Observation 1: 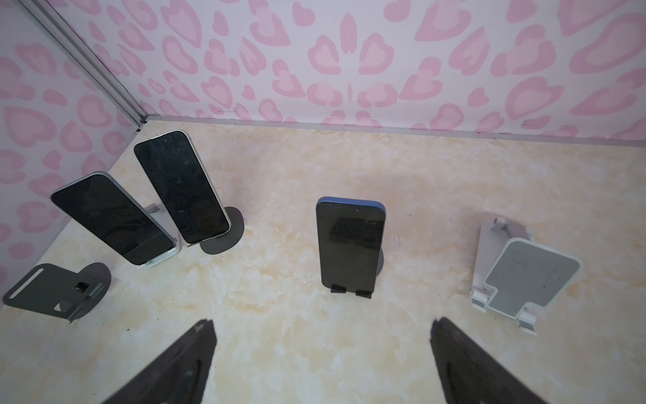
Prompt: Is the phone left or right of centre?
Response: Left

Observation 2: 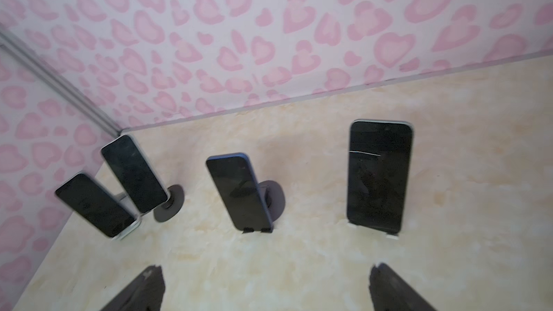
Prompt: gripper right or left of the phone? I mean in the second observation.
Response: Left

